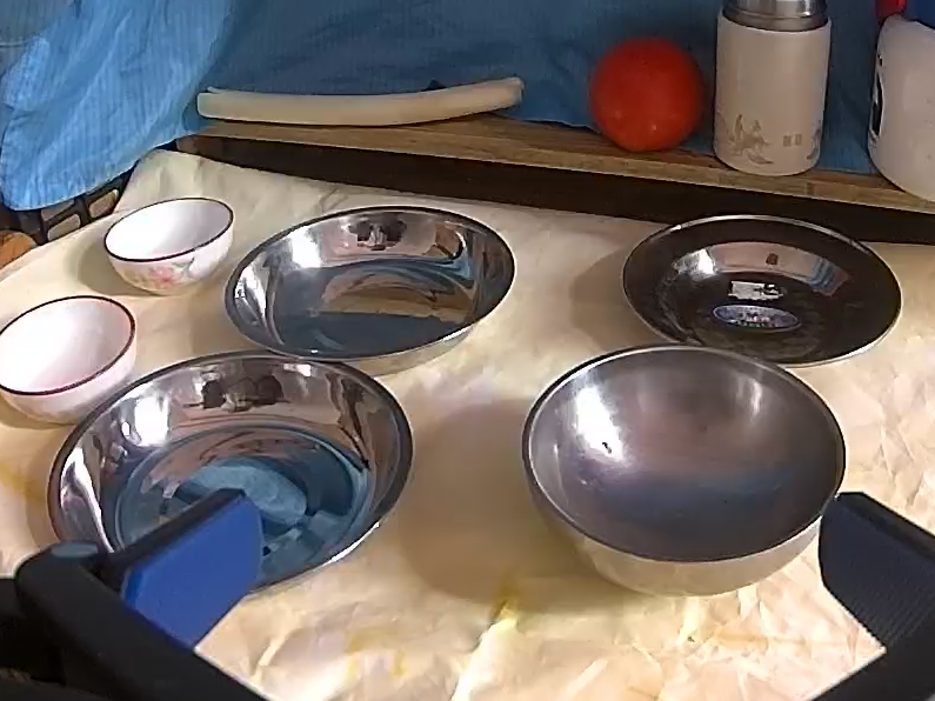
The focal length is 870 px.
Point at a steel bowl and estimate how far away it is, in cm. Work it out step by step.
Location: (683, 466)
Edge pixels: (525, 471), (845, 471)
Apparent size = 845 − 525 = 320 px
True size ≈ 12.8 cm
Depth = focal length × true size ÷ apparent size = 870 × 12.8 ÷ 320 = 34.8 cm
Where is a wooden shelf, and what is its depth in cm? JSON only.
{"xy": [843, 191], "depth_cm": 48.9}
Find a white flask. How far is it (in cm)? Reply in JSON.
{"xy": [772, 74], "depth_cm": 46.7}
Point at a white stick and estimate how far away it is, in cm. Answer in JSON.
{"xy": [358, 104], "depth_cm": 58.1}
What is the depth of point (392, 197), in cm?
60.6
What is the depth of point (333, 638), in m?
0.301
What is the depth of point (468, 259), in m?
0.517
